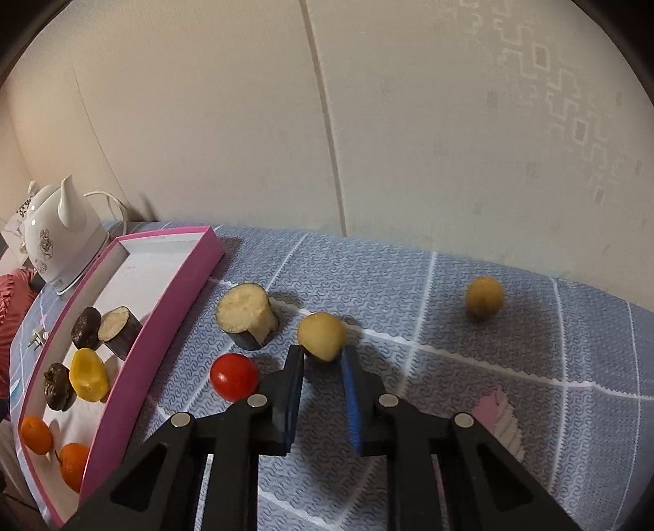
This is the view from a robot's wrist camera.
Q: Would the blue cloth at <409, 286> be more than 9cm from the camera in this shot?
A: Yes.
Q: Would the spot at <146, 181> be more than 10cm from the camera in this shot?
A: Yes.
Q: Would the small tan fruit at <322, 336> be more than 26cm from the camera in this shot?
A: No.
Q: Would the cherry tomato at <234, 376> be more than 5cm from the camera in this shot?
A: Yes.
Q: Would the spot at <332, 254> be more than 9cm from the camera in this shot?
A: Yes.
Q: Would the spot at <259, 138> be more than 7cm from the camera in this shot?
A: Yes.
